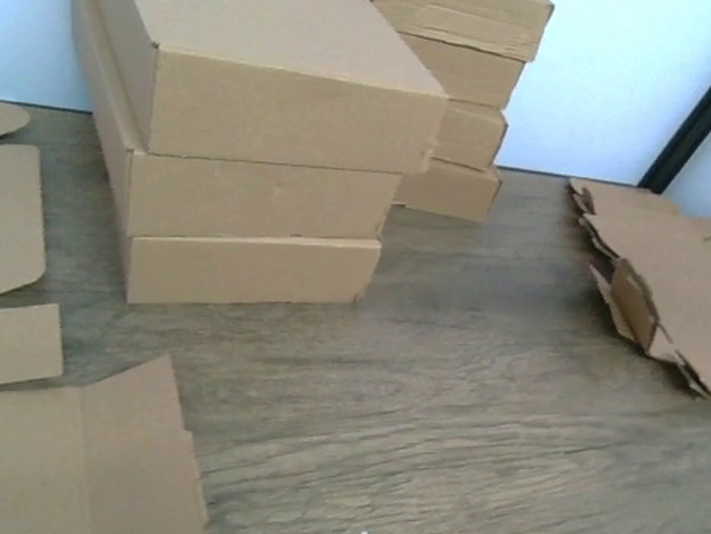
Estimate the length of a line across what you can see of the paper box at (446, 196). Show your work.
True size ≈ 5.3 cm
Endpoints: (443, 214), (454, 165)
Apparent size = √((454 - 443)² + (214 - 165)²) = 50 px
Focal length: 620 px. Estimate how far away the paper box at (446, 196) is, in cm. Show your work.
Depth = focal length · true size / apparent size = 620 · 5.3 / 50 = 65.7 cm
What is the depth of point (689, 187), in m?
0.912
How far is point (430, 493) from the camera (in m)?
0.416
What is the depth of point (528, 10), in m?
0.561
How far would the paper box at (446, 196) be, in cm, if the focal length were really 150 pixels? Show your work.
Depth = focal length · true size / apparent size = 150 · 5.3 / 50 = 15.9 cm
